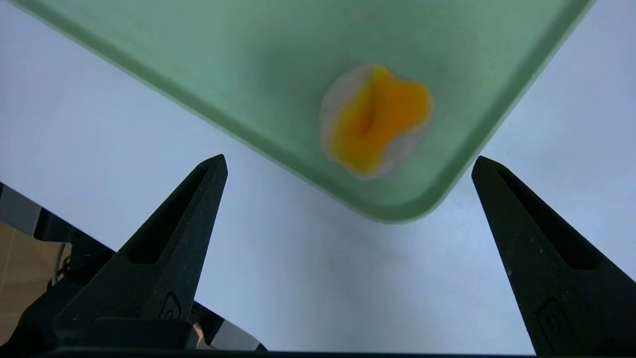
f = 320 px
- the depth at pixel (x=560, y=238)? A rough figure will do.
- 8 centimetres
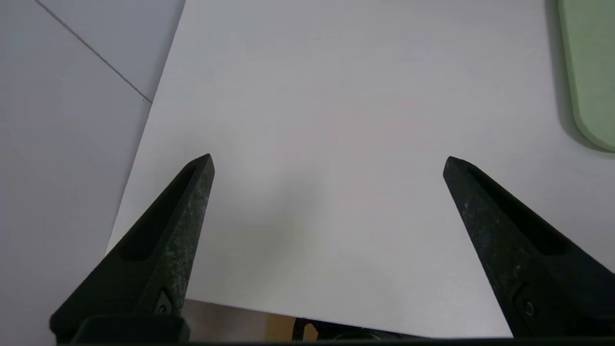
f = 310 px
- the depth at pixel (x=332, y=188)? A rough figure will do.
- 29 centimetres
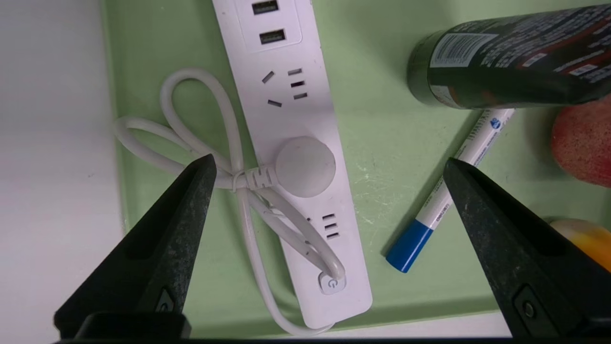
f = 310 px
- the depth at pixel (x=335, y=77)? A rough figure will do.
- 20 centimetres
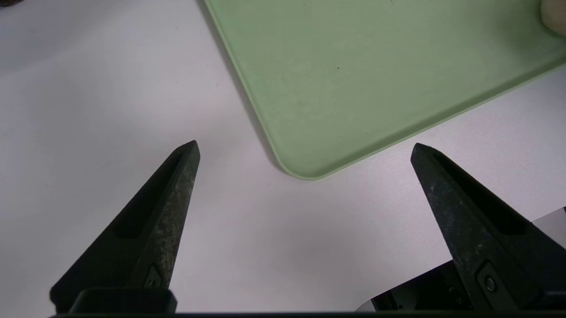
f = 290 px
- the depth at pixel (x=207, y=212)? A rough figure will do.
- 28 centimetres
